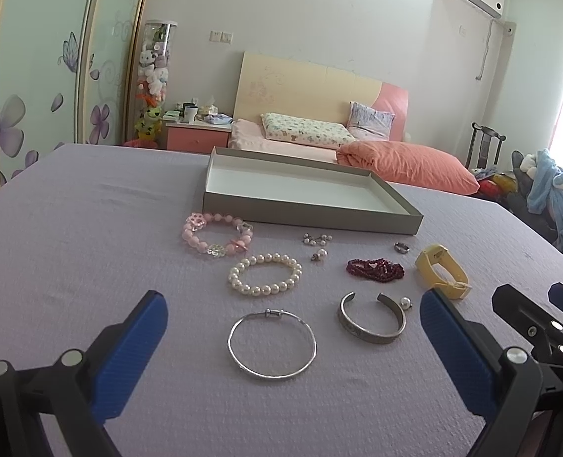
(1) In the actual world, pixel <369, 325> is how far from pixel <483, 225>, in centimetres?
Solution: approx. 47.7 centimetres
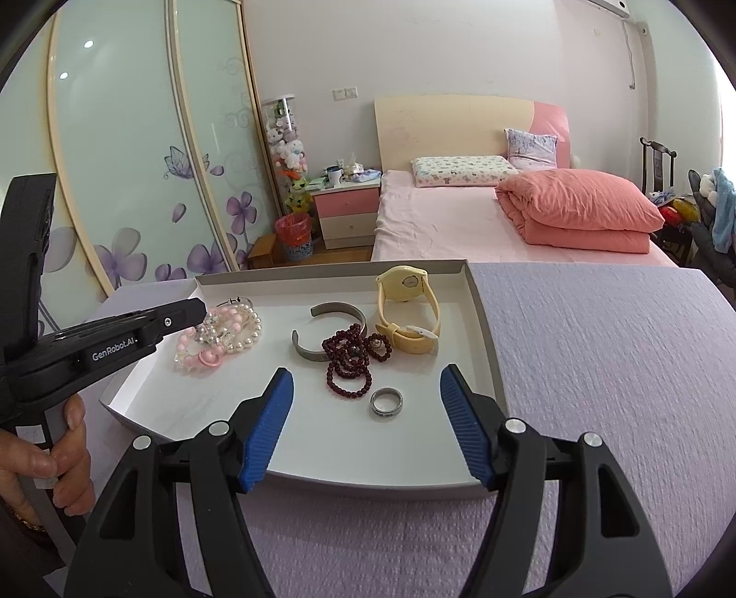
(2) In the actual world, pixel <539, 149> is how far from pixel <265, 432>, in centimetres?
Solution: approx. 218.4 centimetres
